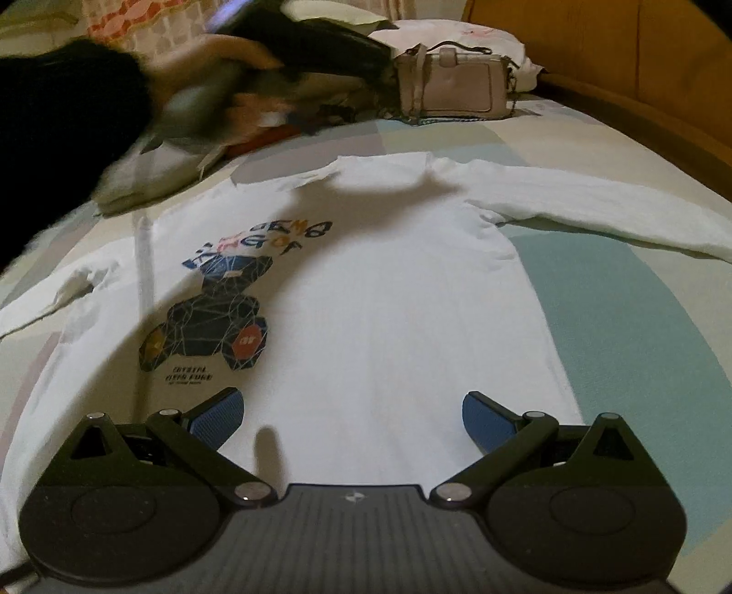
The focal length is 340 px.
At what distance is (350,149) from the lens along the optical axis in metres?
0.46

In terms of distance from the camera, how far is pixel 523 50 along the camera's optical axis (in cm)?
56.1

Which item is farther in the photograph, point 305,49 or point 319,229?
point 319,229

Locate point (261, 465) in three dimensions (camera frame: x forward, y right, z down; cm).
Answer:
(14.4, -4.3, 7.1)

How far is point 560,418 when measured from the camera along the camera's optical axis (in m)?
0.13

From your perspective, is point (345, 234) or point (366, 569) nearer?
point (366, 569)

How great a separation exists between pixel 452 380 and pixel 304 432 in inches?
2.94

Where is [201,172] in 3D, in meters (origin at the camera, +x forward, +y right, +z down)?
(0.521, -0.269, -0.250)

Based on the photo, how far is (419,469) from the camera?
13.1 centimetres

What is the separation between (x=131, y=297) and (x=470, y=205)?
0.32 metres

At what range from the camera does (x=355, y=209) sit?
0.989ft

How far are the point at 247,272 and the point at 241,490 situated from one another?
226mm

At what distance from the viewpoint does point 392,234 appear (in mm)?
259

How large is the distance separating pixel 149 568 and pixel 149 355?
0.717ft

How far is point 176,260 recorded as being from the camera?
309mm

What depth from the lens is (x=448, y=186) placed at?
305mm

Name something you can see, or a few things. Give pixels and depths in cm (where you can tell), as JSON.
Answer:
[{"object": "black sleeve", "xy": [63, 133]}, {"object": "white long-sleeved sweatshirt", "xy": [389, 283], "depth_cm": 21.7}, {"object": "collar", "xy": [379, 168], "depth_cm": 36.3}]
